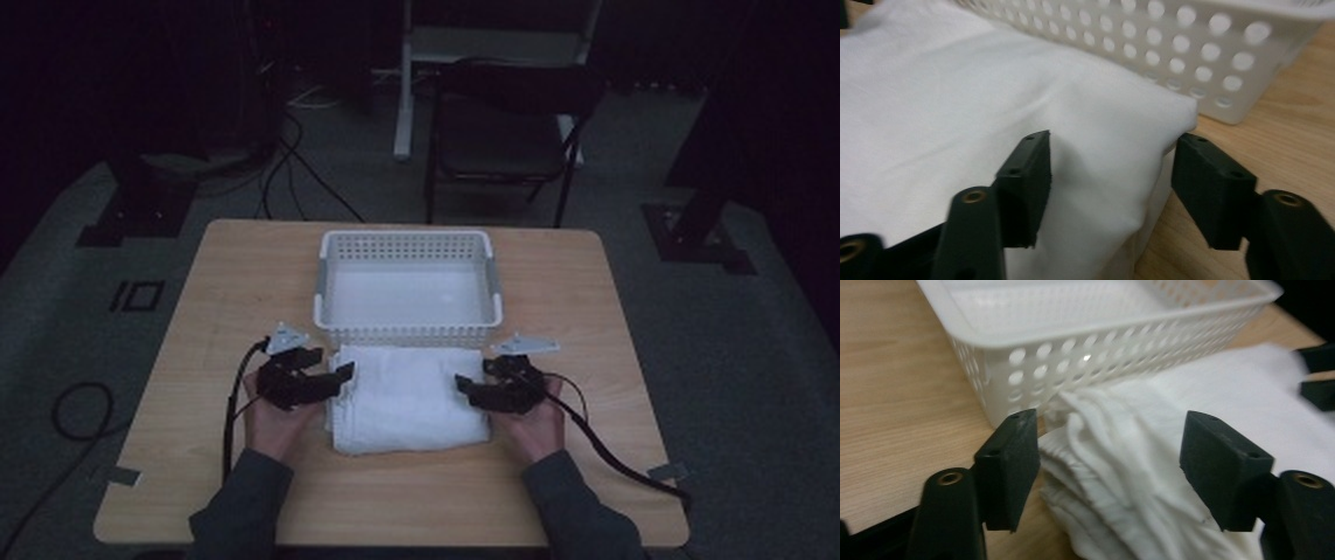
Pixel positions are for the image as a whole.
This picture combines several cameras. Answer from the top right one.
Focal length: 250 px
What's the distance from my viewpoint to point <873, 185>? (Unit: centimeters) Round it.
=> roughly 16 cm
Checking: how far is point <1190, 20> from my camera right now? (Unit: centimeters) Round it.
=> roughly 11 cm
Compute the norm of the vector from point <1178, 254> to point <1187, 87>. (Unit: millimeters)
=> roughly 94 mm
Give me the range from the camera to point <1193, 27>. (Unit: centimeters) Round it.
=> roughly 12 cm
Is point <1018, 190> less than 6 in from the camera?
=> yes
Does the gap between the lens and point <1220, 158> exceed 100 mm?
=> no
